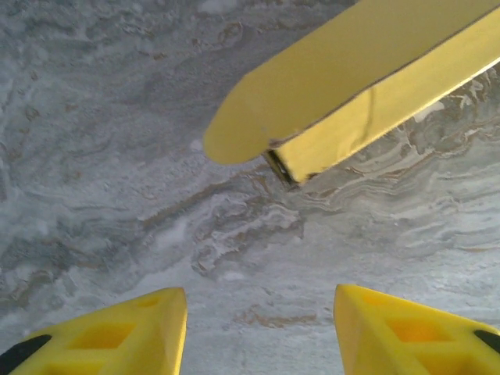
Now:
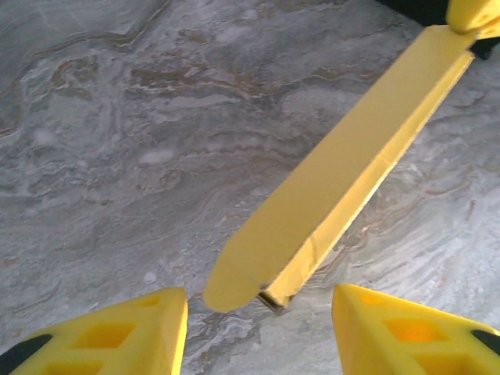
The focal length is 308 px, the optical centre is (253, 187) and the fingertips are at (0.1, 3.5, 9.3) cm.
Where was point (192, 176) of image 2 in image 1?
[256, 33]
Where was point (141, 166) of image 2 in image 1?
[199, 15]
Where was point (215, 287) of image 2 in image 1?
[219, 128]
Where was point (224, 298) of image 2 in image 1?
[227, 146]
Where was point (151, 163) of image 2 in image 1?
[210, 13]
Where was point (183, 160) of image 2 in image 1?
[248, 12]
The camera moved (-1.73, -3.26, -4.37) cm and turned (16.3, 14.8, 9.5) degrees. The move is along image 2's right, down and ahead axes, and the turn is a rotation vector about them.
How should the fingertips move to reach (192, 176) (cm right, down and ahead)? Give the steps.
In image 1: (256, 33)
Lens distortion: small
Without the rotation = (256, 33) rotated by (-16.3, -14.8, -9.5) degrees = (161, 135)
Parallax in y = 135 - 176 = -41 px
Pixels from centre = 135 - 187 = -52 px
Depth = (focal length * move down - pixels from centre * move ahead) / parallax = (308 * (-3.26) - (-52) * (-4.37)) / (-41) = (-1004.08 - 227.24) / (-41) = -1231.32 / (-41) = 30.0 cm
Right of the camera = (x - centre x) * depth / focal length = (192 - 253) * 30.0 / 308 = -5.9 cm
Down from the camera = (y - centre y) * depth / focal length = (176 - 187) * 30.0 / 308 = -1.1 cm
From the fingertips = (right, down, depth) - fingertips = (-5.9, -1.1, 30.0) - (0.1, 3.5, 9.3) = (-6.0, -4.6, 20.7) cm
Would closing now pinch that exact spot? no
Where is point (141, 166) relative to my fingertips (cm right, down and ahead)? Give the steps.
In image 1: (199, 15)
Lens distortion: small
Without the rotation = (199, 15) rotated by (-16.3, -14.8, -9.5) degrees = (101, 124)
Parallax in y = 124 - 166 = -42 px
Pixels from centre = 124 - 187 = -63 px
Depth = (focal length * move down - pixels from centre * move ahead) / parallax = (308 * (-3.26) - (-63) * (-4.37)) / (-42) = (-1004.08 - 275.31) / (-42) = -1279.39 / (-42) = 30.5 cm
Right of the camera: about -11.2 cm
Down from the camera: about -2.2 cm
From the fingertips = (right, down, depth) - fingertips = (-11.2, -2.2, 30.5) - (0.1, 3.5, 9.3) = (-11.3, -5.7, 21.2) cm
Would closing now pinch that exact spot? no
